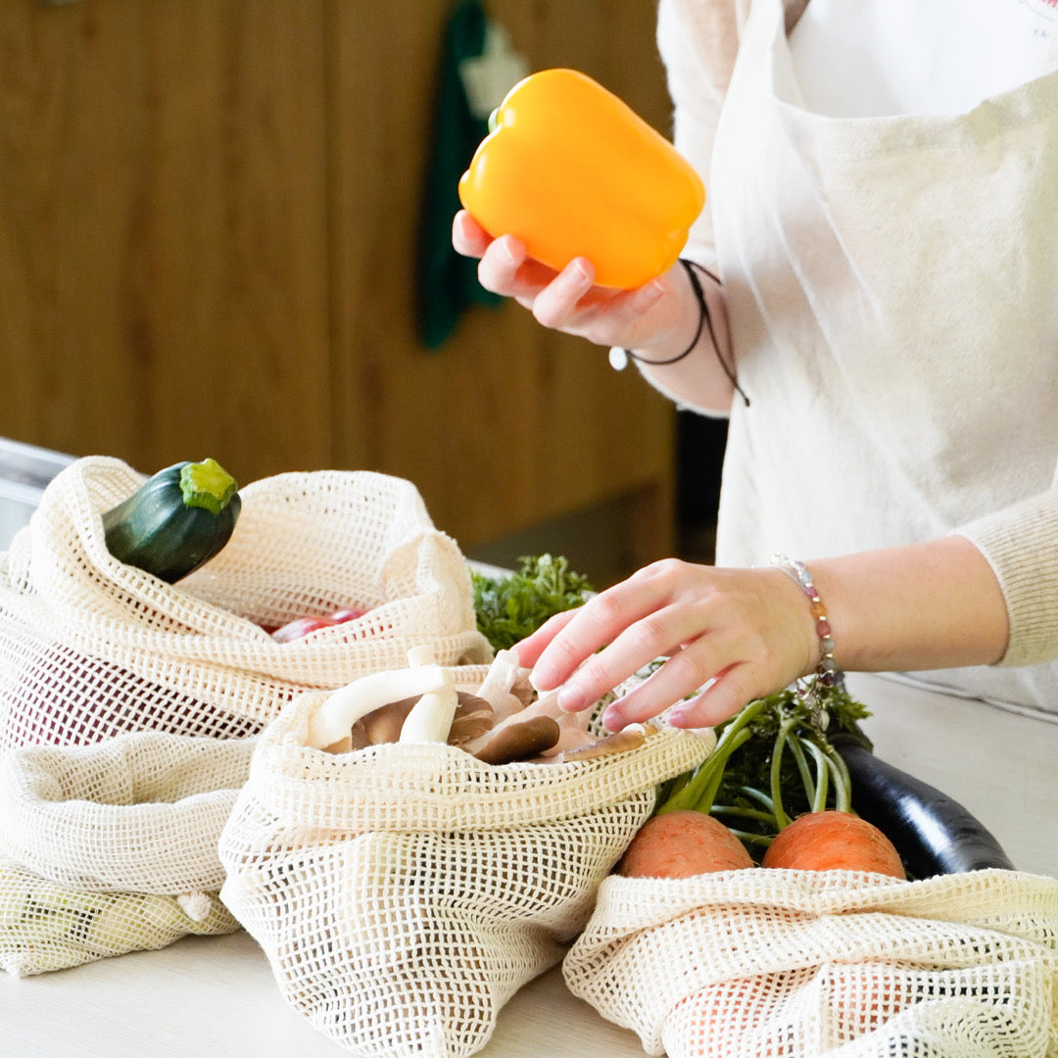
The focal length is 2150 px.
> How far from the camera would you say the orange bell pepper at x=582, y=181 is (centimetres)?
about 102.2cm
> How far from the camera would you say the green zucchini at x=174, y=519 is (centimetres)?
about 87.4cm
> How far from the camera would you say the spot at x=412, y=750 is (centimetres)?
about 74.4cm
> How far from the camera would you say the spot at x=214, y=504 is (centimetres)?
about 88.4cm
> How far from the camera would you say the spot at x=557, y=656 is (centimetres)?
about 80.7cm
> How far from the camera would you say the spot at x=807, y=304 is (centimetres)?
about 116.1cm
